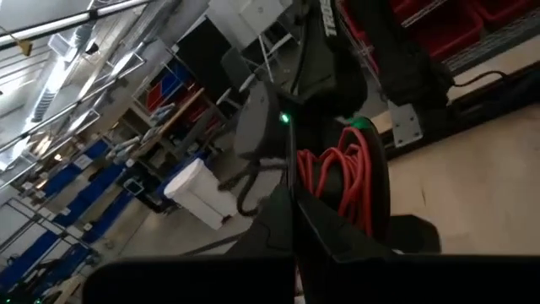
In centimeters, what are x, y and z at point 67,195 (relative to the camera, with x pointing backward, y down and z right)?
(-441.1, 67.1, -334.1)

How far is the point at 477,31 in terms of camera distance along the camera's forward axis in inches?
56.68

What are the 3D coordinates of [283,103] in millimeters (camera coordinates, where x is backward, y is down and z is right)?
(-255, -47, 11)

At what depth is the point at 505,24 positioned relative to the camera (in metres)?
1.394

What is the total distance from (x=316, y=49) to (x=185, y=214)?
142.38 inches

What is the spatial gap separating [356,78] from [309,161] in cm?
21.2

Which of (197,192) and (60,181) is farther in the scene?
(60,181)

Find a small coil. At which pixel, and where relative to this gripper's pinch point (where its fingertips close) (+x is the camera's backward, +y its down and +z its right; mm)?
(348, 179), offset (-13, -8, 24)

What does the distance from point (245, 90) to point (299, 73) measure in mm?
2537

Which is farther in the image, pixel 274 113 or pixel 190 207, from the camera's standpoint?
pixel 190 207

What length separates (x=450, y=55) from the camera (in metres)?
1.485

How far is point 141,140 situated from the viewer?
3448mm

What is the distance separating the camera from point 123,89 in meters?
5.099

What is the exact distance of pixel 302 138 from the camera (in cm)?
26.0

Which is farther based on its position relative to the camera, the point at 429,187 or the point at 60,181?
the point at 60,181

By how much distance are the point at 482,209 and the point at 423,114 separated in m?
0.201

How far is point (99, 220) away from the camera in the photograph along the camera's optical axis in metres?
4.533

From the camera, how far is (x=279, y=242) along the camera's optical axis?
0.064 metres
